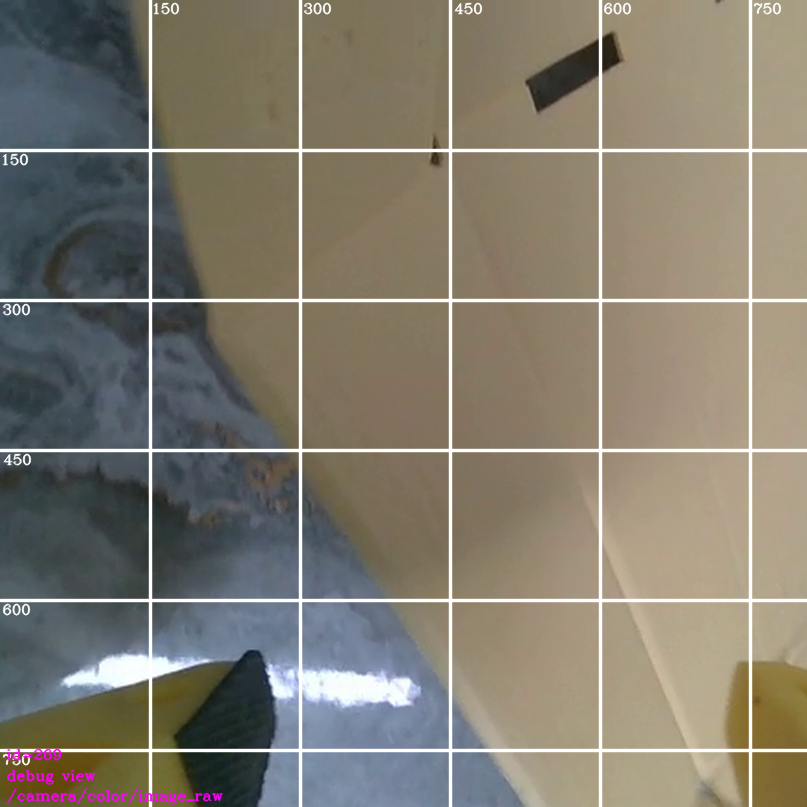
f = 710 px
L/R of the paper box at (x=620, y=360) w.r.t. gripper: Right.
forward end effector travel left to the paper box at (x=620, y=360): 4.9 cm.
